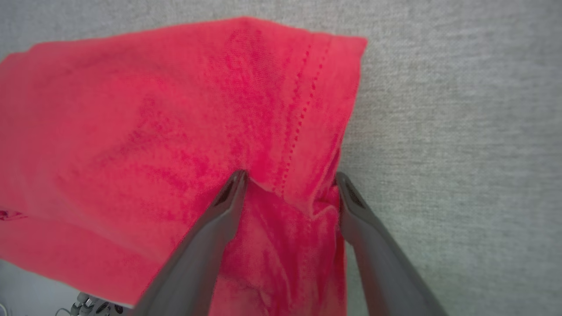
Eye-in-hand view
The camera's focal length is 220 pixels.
measured depth of the spot at (387, 96): 8.2cm
closer to camera (the spot at (489, 57) vs the spot at (185, 48)): The spot at (489, 57)
farther item, the spot at (414, 194) vs the spot at (166, 170): The spot at (166, 170)
camera range to the spot at (213, 59): 9.3cm
the spot at (196, 149) depth estimate: 10.5cm
Euclidean distance the spot at (387, 96) to the spot at (166, 170): 10.7cm
